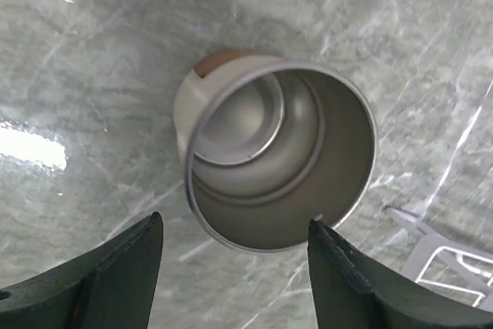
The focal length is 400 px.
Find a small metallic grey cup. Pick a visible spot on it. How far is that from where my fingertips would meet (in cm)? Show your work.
Where the fingertips would meet: pixel (234, 227), depth: about 14.9 cm
Small metallic grey cup: pixel (276, 131), depth: about 23.3 cm
Forward = object depth - fingertip depth = 23.3 - 14.9 = 8.4 cm
Right of the fingertips: about 2.1 cm
Down from the fingertips: about -4.6 cm
Straight-line distance = sqrt(forward^2 + right^2 + down^2) = sqrt(8.4^2 + 2.1^2 + (-4.6)^2) = 9.8 cm
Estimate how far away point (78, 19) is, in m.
0.183
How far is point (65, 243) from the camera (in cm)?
22.5
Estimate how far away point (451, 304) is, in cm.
7.6
